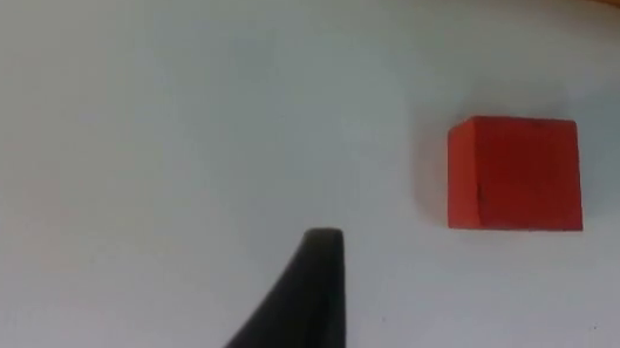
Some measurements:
is a 4 cm opening between the fingers too small for the red cube seen at (x=515, y=178)?
=> Yes.
hey, quick one: which side does the red cube seen at (x=515, y=178) need to scoot toward to be centred horizontally in the picture?
=> Left.
